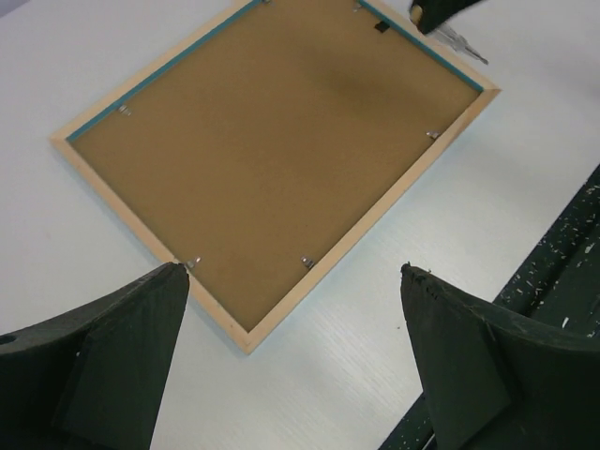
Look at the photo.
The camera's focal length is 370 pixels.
distance the point at column 80, row 113 to the point at column 464, row 258 (cm):
48.1
estimated depth of the point at column 78, row 231 (cm):
39.8
the point at column 76, row 126 depth estimate (cm):
42.3
spatial distance the point at column 76, row 126 to the point at column 486, row 227 (cm):
48.7
camera range to the point at column 507, row 181 (cm):
43.8
the point at column 80, row 113 z distance from camera (cm):
44.0
the point at column 486, row 227 camera range (cm):
41.9
